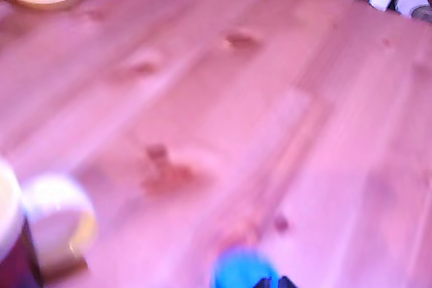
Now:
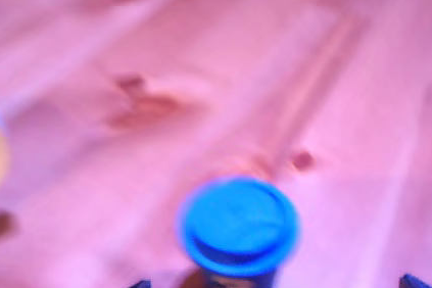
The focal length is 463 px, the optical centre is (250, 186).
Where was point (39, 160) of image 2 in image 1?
[97, 216]
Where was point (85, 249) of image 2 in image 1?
[137, 286]
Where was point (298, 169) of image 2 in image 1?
[279, 232]
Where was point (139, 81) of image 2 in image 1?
[164, 152]
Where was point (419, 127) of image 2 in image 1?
[362, 202]
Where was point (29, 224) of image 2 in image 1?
[97, 266]
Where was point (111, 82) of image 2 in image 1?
[143, 151]
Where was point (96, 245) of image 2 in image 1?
[144, 283]
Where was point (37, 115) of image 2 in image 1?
[91, 178]
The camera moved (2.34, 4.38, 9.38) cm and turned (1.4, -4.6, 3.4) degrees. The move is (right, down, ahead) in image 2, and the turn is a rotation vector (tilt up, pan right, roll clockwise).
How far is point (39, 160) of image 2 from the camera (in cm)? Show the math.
In image 1: (97, 216)
Lens distortion: small
Without the rotation = (97, 216) rotated by (-1.4, 4.6, -3.4) degrees = (139, 234)
Shift in x = 139 - 39 = 100 px
Pixels from centre = 139 - 250 = -111 px
Depth = (focal length * move right - pixels from centre * move ahead) / shift = (463 * 2.34 - (-111) * 9.38) / 100 = (1083.42 - (-1041.18)) / 100 = 2124.6 / 100 = 21.2 cm
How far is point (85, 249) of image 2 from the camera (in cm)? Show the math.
In image 1: (137, 286)
Lens distortion: small
Without the rotation = (137, 286) rotated by (-1.4, 4.6, -3.4) degrees = (182, 302)
Shift in x = 182 - 85 = 97 px
Pixels from centre = 182 - 250 = -68 px
Depth = (focal length * move right - pixels from centre * move ahead) / shift = (463 * 2.34 - (-68) * 9.38) / 97 = (1083.42 - (-637.84)) / 97 = 1721.26 / 97 = 17.7 cm
